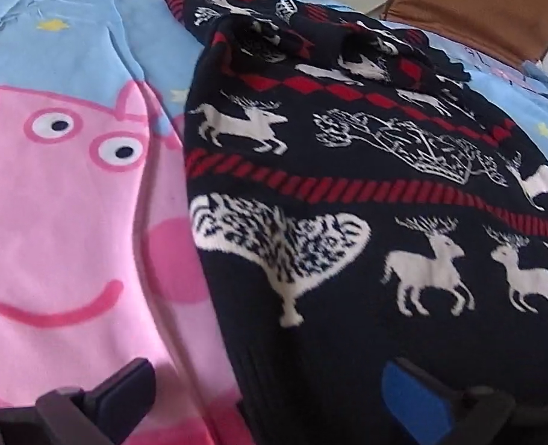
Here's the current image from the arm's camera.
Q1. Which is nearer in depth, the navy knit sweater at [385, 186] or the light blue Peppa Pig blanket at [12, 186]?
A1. the light blue Peppa Pig blanket

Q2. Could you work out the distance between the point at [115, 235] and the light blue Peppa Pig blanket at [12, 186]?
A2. 6.1 cm

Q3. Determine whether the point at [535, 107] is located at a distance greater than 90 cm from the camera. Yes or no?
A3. no

